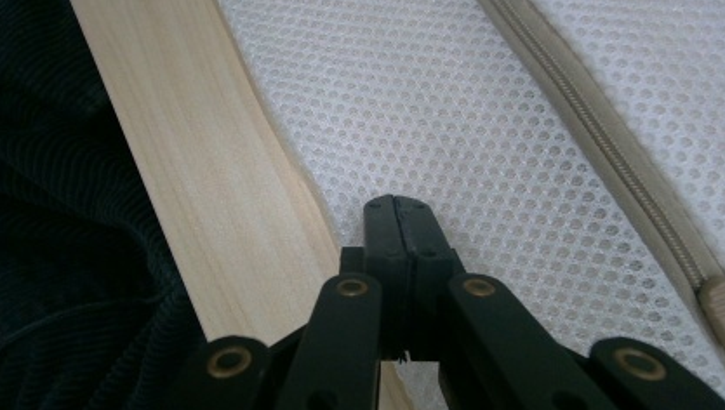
The tan zipper strip seen at (593, 134) or point (99, 256), which one's closer? Answer in a sentence.

Checking point (99, 256) against the tan zipper strip seen at (593, 134), the one with less depth is the tan zipper strip seen at (593, 134).

How much extra distance from the camera does point (63, 141) have compared with point (212, 332) (mm)? Answer in a sentence.

With point (212, 332) set to zero depth, point (63, 141) sits at 34 millimetres.

Give me the depth of point (692, 365). Give it in mm. Answer in a sentence.

Point (692, 365) has a depth from the camera of 95 millimetres.

what is distance of point (562, 178) to the camera
Give it in mm. Answer in a sentence.

From the viewpoint of this photo, point (562, 178) is 108 millimetres away.

I want to know how far point (485, 30) is from the tan zipper strip seen at (593, 134). Give it in mm. Answer in a sentence.

The direct distance between point (485, 30) and the tan zipper strip seen at (593, 134) works out to 45 millimetres.

Work out how far point (485, 30) is from the camera's viewpoint. Give it in mm. Answer in a sentence.

From the viewpoint of this photo, point (485, 30) is 117 millimetres away.

Check: point (40, 82) nearer than 100 millimetres to camera?

No

Compute the norm of the vector from point (63, 141) to point (562, 178). Give it in mm. Answer in a sentence.

Going straight from point (63, 141) to point (562, 178) covers 186 millimetres.

